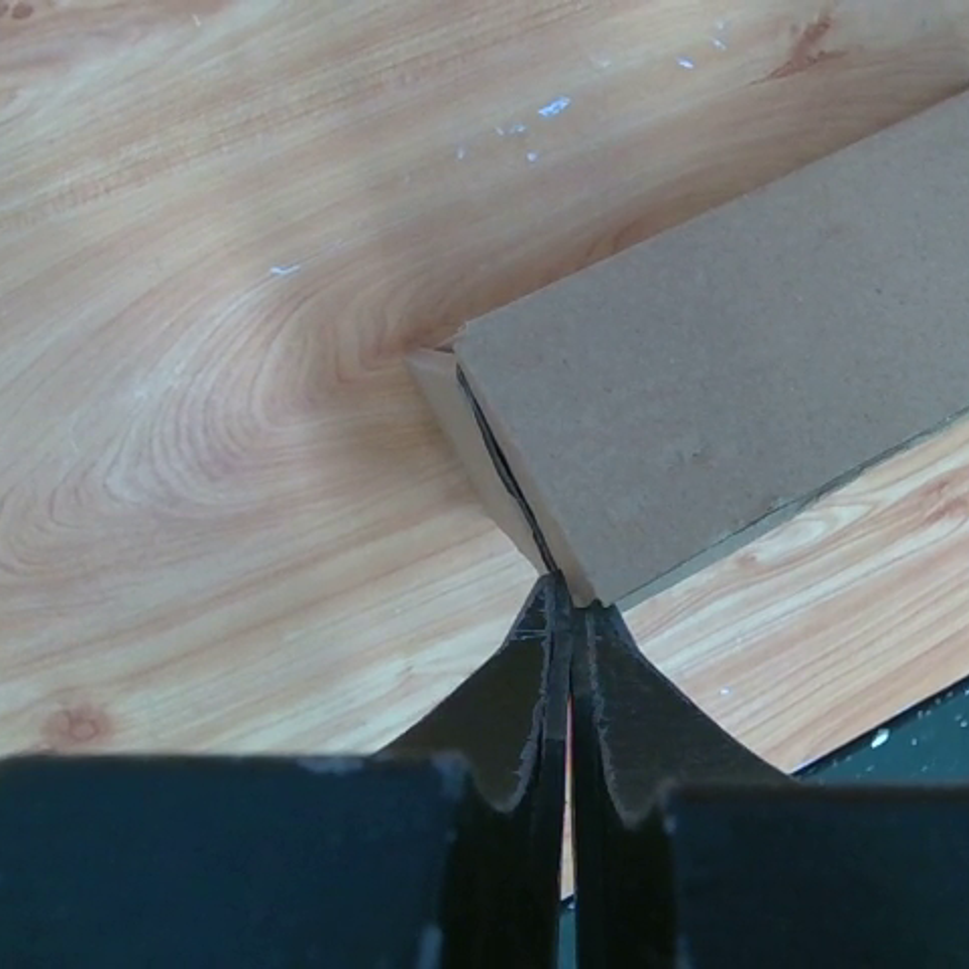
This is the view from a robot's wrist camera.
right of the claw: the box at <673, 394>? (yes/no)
yes
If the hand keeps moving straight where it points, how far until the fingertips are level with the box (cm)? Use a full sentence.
Moving straight along its axis, the tool tip reaches the level of the box after 1.3 centimeters.
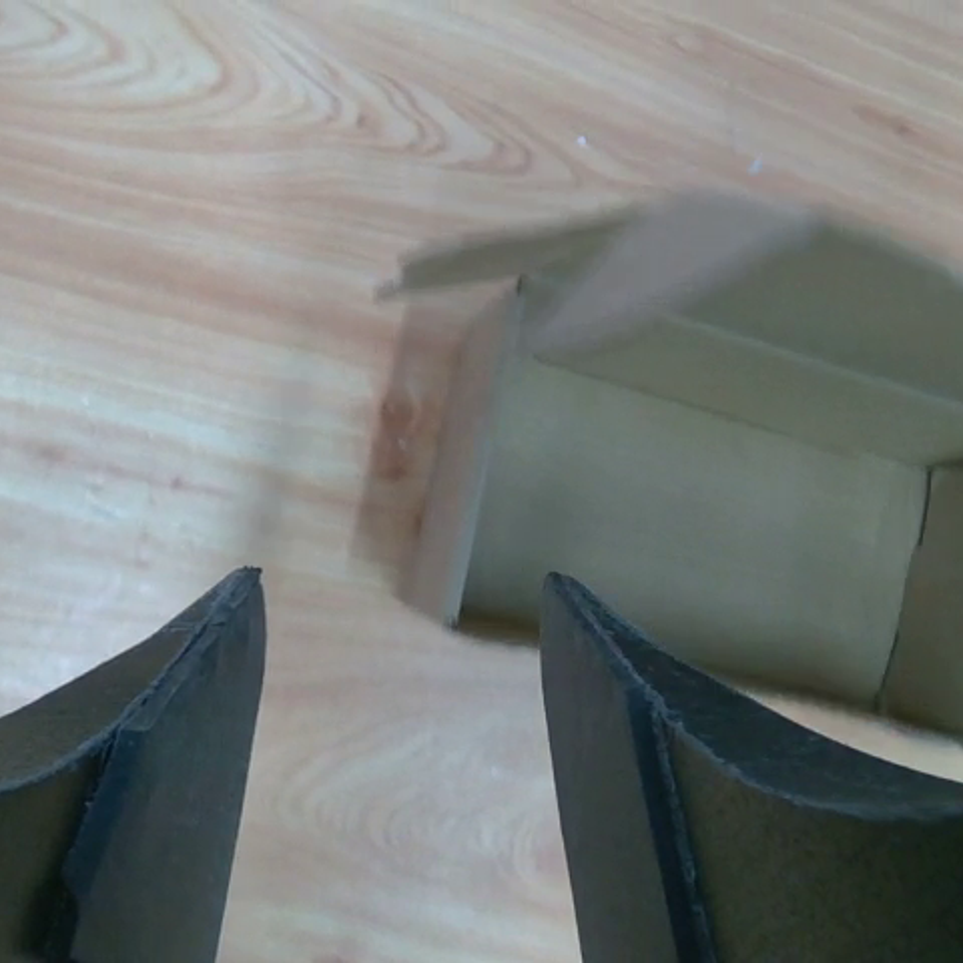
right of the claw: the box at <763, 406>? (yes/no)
yes
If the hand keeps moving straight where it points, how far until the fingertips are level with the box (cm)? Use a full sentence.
Moving straight along its axis, the tool tip reaches the level of the box after 11.9 centimeters.
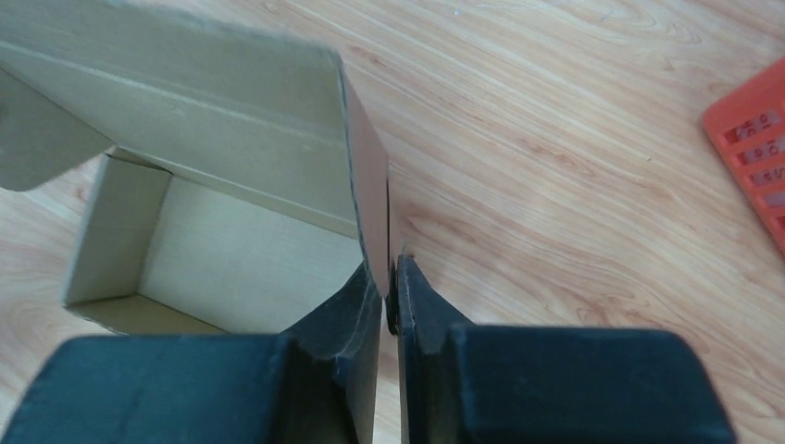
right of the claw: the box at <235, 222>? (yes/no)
no
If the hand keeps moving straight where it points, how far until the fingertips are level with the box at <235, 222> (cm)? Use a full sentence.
Moving straight along its axis, the tool tip reaches the level of the box at <235, 222> after 8.6 centimeters.
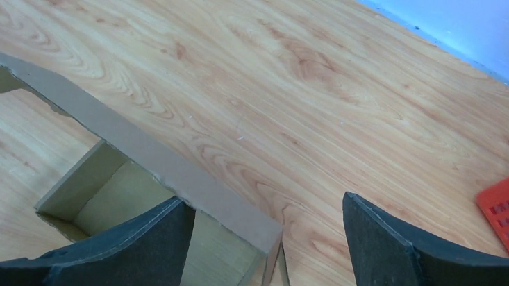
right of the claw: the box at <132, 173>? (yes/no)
no
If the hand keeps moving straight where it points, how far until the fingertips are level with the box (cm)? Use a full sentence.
Moving straight along its axis, the tool tip reaches the level of the box after 11.3 centimeters.
